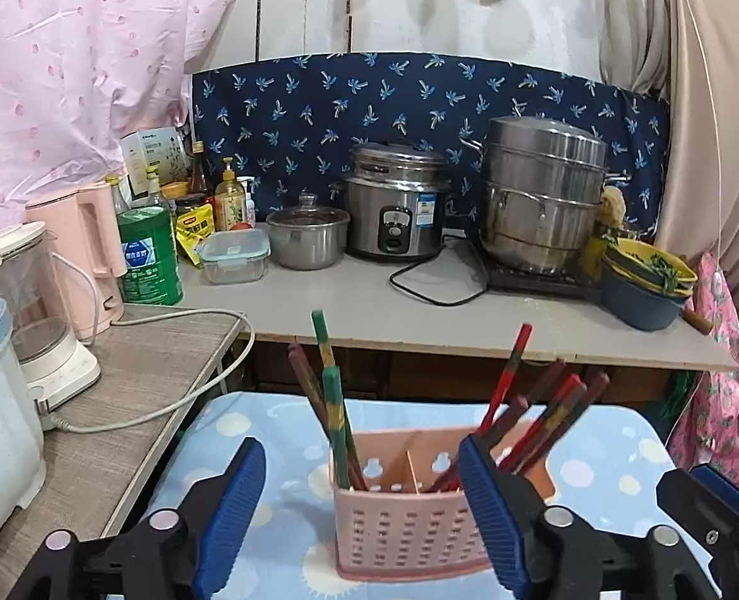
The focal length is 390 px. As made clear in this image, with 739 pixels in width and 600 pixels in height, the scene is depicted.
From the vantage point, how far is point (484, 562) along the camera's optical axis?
29.7 centimetres

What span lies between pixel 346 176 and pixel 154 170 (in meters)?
0.44

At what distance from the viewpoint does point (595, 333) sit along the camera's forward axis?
0.67m

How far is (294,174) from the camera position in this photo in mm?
1123

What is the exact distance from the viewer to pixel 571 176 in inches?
26.41

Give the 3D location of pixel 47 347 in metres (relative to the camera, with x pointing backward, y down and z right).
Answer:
(-0.394, 0.051, -0.437)

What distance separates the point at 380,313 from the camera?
69.3 centimetres

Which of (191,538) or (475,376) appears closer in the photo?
(191,538)

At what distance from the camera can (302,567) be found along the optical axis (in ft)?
0.99

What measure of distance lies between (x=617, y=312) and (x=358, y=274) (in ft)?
1.91

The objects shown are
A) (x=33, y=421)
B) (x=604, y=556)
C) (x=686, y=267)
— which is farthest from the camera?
(x=686, y=267)

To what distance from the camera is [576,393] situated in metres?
0.21

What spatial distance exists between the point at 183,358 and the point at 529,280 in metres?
0.67

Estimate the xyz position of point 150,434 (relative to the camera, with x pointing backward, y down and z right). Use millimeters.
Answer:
(-362, 144, -242)

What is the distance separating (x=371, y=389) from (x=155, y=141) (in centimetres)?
86.1

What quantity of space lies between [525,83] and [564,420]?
1019mm

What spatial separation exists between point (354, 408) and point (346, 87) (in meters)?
0.86

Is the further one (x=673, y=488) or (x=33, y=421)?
(x=33, y=421)

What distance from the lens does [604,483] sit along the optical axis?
1.255ft

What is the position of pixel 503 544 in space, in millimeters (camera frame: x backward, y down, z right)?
(-72, 54, 31)

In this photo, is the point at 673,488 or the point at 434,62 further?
the point at 434,62

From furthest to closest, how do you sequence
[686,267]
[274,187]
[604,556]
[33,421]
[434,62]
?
1. [274,187]
2. [434,62]
3. [686,267]
4. [33,421]
5. [604,556]

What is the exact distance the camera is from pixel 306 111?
1.01 metres
